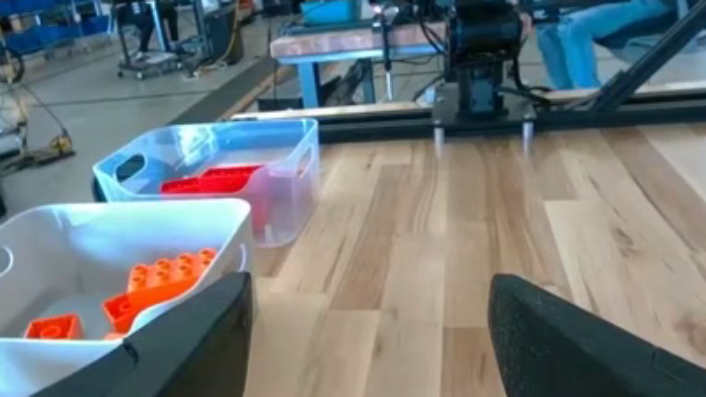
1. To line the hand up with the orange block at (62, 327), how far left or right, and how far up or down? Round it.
left: 20 cm, down: 16 cm
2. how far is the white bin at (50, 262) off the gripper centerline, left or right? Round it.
left: 24 cm
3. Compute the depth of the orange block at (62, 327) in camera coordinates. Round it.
39 cm
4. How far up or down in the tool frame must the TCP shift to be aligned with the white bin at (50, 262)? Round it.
down: 15 cm
